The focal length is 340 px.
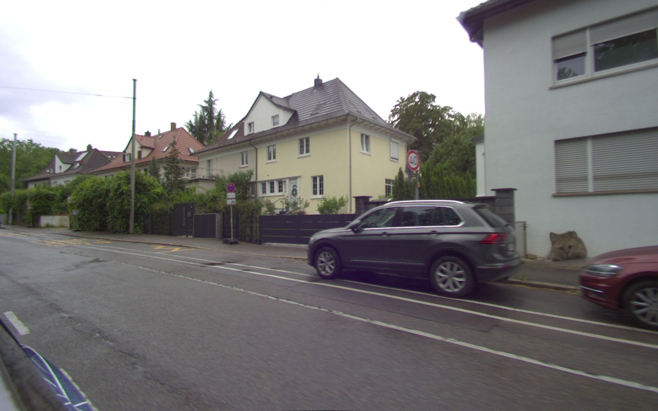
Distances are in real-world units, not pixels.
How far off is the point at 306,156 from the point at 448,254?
19.4 metres

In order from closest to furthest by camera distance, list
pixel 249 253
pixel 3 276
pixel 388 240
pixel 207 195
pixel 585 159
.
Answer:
pixel 388 240 < pixel 3 276 < pixel 585 159 < pixel 249 253 < pixel 207 195

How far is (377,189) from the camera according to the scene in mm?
24789

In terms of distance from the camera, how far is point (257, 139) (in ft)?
90.0

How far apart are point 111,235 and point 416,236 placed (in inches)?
882

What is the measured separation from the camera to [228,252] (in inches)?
513

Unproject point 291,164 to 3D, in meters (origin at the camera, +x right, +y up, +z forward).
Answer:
(-2.42, 2.86, 25.49)

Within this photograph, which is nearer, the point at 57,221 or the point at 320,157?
the point at 320,157

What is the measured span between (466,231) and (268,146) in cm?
2318

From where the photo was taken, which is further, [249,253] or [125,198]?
[125,198]

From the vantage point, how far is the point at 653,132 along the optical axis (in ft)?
27.4

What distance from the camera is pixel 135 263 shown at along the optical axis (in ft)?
33.0

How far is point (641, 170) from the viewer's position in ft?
27.8

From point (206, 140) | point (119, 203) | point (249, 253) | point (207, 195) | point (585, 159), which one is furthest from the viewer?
point (206, 140)

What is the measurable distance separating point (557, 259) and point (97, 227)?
26848mm

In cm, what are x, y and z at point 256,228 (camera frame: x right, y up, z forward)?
(-302, -106, 1543)

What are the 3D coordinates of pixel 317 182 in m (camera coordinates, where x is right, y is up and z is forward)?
(-0.48, 1.50, 23.83)

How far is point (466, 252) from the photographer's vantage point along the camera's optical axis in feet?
18.8

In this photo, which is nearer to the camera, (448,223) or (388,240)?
(448,223)

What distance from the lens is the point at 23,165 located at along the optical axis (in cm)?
7860

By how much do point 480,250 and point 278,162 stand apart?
2214 cm

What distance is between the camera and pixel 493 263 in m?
5.40

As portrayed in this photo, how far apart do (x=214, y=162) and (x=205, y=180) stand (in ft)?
9.66
